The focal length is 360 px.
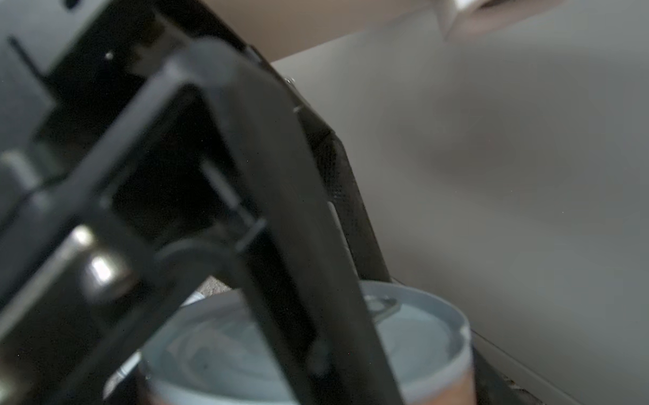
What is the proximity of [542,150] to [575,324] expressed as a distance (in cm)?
10.3

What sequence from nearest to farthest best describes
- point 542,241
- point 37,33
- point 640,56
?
point 37,33 → point 640,56 → point 542,241

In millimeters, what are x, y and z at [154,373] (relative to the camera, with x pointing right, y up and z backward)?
(-31, -28, -67)

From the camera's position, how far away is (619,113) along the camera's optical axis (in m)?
0.15

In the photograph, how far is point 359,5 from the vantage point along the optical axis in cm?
8.0

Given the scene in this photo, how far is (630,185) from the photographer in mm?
166

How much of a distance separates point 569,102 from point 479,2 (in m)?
0.13

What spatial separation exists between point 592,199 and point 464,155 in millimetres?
65

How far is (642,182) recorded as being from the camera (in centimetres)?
16.2

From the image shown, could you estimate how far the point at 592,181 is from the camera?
177 mm

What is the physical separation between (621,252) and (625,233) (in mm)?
11

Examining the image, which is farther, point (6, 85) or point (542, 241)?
point (542, 241)

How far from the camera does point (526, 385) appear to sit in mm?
279

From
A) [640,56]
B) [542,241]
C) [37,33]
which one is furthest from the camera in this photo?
[542,241]

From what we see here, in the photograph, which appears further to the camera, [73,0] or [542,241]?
[542,241]

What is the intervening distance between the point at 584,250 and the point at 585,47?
3.89 inches

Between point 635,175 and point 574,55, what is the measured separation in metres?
0.06

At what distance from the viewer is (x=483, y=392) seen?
8.7 cm

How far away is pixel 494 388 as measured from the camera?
8.4cm

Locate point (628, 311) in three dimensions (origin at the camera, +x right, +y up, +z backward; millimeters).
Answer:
(153, -50, -197)

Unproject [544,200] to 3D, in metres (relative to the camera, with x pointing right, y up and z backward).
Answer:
(0.117, 0.003, -0.199)

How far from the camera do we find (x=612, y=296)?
7.84 inches

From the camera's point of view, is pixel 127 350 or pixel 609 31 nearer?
pixel 127 350
